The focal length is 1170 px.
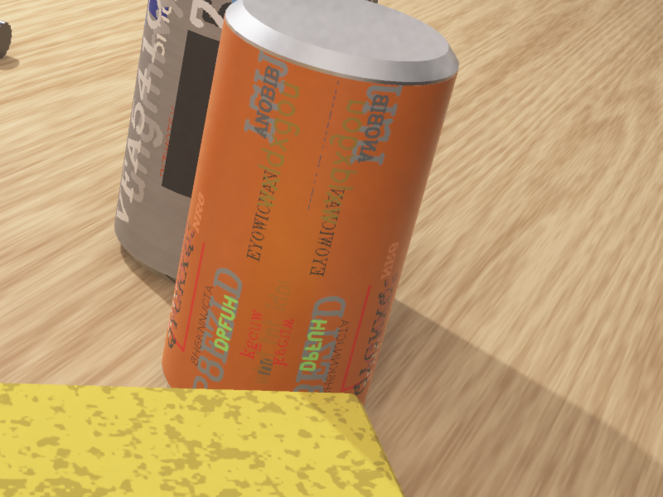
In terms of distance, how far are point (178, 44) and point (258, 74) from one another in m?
0.088

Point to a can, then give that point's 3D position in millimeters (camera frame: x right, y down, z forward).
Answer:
(305,195), at (-7, -14, 309)

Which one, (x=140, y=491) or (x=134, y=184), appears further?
(x=134, y=184)

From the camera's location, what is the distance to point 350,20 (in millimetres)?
324

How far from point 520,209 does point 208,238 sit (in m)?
0.259

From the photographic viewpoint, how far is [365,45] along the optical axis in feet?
1.004

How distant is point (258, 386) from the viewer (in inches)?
13.23

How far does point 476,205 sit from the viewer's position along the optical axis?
1.796ft

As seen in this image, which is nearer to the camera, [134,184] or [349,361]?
[349,361]

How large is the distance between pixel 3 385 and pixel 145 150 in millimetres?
142

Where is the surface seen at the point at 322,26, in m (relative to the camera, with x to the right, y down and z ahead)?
(-0.002, -0.060, 0.313)

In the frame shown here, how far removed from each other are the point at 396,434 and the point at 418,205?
79 millimetres

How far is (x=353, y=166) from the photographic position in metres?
0.306

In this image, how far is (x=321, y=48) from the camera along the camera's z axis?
0.970 feet

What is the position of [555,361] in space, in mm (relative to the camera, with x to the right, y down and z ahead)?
(83, 42, 431)

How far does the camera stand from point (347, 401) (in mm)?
305

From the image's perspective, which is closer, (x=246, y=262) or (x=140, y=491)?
(x=140, y=491)

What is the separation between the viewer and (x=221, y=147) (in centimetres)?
31.7
